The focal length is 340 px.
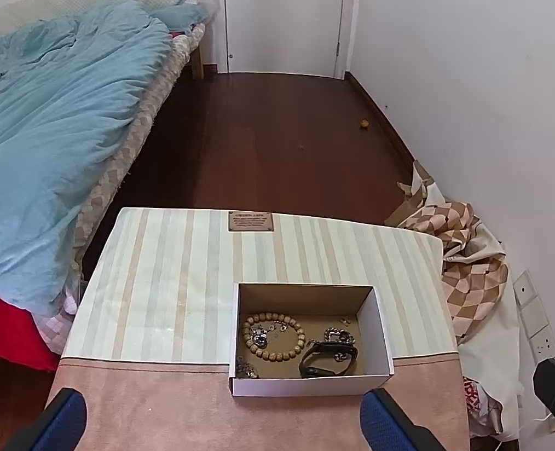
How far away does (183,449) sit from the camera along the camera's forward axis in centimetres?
30.5

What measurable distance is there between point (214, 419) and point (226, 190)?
3.509ft

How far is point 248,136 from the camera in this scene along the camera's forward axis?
165.6 cm

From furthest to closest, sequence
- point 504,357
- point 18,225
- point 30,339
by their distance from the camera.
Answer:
point 504,357, point 30,339, point 18,225

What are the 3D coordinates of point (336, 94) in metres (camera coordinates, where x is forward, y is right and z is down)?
(2.185, 0.425, -0.908)

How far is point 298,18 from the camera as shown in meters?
2.070

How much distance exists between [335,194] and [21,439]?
137.9 centimetres

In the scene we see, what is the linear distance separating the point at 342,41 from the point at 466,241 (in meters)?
1.925

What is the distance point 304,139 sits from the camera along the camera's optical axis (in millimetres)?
1676

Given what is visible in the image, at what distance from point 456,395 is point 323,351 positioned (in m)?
0.215

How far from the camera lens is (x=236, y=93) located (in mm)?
2049

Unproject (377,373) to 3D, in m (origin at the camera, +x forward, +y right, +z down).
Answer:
(0.360, 0.125, 0.168)

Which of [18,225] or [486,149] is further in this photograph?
[486,149]

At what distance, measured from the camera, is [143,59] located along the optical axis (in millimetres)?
900

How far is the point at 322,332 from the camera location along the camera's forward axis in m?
0.434

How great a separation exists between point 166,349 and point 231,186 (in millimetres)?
1011

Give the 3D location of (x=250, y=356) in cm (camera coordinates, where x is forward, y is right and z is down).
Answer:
(39.9, -3.1, 16.4)

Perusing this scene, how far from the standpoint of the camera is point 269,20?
6.781ft

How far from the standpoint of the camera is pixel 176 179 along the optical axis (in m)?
1.360

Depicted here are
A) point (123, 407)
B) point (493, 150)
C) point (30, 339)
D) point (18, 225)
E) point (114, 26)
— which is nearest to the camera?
point (123, 407)

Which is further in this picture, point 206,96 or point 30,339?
point 206,96

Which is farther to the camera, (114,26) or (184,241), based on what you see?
(114,26)

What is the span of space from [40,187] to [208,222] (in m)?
0.285
